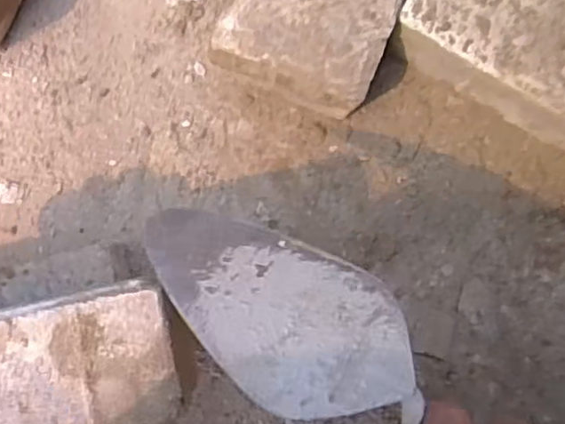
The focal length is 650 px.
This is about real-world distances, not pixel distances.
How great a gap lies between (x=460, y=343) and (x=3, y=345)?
12.28 inches

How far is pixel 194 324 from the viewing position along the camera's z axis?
0.273 metres

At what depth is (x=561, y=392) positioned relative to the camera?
0.467m

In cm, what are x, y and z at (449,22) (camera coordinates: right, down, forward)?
(10.7, -12.2, 42.5)

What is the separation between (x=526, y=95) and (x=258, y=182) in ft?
0.614

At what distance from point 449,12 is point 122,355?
299mm

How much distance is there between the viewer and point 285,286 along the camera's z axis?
29.9cm

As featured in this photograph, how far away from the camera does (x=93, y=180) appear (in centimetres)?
45.5

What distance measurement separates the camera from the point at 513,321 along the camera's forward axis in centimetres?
46.9

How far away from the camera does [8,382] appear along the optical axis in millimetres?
277

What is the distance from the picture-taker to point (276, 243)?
31.8 cm

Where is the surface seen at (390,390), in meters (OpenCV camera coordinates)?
(0.044, 0.074, 0.271)

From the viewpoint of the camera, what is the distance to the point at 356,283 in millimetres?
311

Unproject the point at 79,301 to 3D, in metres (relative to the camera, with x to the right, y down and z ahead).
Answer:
(-0.091, 0.040, 0.283)

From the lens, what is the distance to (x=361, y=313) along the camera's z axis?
0.298 meters
